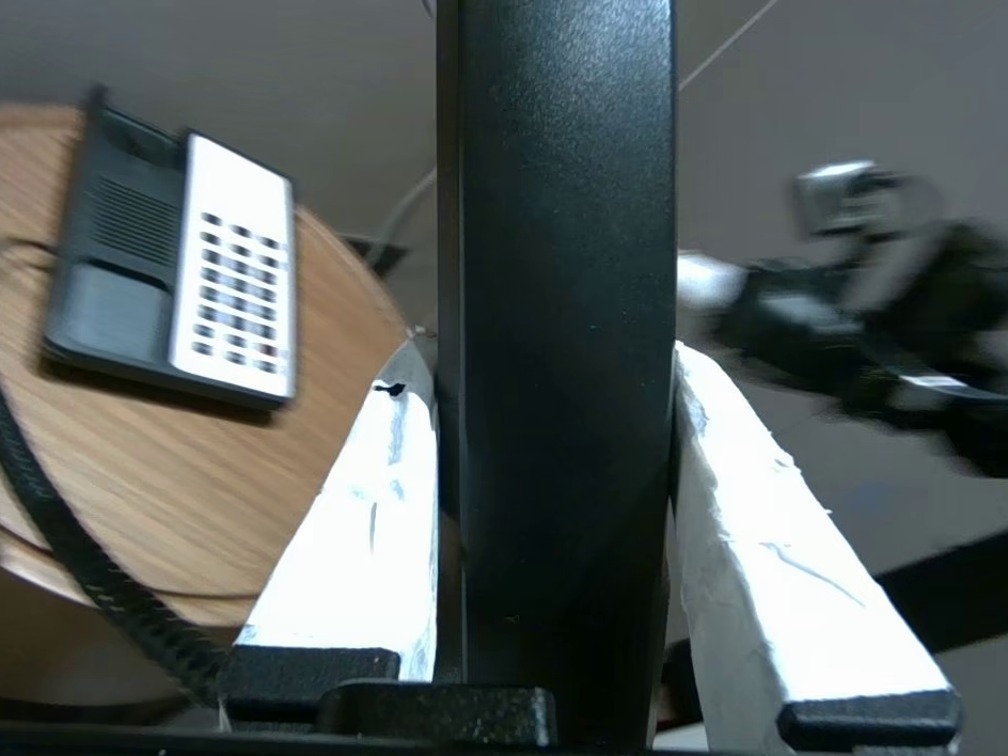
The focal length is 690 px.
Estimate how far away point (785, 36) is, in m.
1.001
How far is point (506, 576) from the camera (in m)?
0.112
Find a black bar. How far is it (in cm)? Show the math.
Location: (556, 65)
Opposite edges: (438, 373), (670, 373)
Size in the image = 670 - 438 = 232 px
Real size ≈ 3.7 cm
Depth = focal length · real size / size in the image = 690 · 3.7 / 232 = 11.0 cm
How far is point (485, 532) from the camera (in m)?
0.110
